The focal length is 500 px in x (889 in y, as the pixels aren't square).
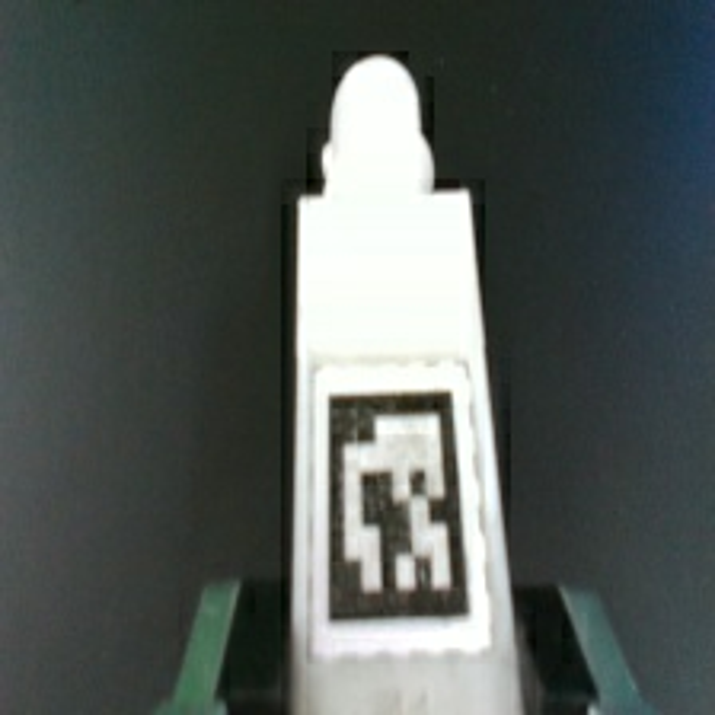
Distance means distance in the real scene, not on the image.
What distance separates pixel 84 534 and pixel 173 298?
0.035 meters

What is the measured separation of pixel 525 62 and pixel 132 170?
112 millimetres

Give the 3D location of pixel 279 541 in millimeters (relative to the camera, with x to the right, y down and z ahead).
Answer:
(-17, 22, 103)

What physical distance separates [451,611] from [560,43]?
122 mm

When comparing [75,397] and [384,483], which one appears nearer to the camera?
[384,483]

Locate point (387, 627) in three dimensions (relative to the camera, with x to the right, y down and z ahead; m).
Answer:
(0.003, 0.021, 0.069)

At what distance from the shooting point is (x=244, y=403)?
0.368ft

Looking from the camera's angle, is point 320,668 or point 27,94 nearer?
point 320,668

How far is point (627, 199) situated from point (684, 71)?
0.041m

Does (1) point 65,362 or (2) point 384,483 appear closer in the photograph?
(2) point 384,483

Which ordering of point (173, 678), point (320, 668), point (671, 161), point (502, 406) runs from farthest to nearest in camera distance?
1. point (671, 161)
2. point (502, 406)
3. point (173, 678)
4. point (320, 668)

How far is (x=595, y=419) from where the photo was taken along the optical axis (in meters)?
0.116

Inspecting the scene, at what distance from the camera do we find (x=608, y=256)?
13.1 cm

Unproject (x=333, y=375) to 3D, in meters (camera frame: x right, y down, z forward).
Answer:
(-0.005, 0.002, 0.081)

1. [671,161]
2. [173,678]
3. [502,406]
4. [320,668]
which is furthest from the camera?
[671,161]

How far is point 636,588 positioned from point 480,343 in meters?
0.050

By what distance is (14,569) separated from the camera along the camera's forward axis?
0.323 feet

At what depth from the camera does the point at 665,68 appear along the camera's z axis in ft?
0.507

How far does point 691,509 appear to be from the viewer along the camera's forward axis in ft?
0.366

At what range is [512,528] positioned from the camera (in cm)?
10.7

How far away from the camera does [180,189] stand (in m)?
0.129

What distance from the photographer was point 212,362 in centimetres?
11.5
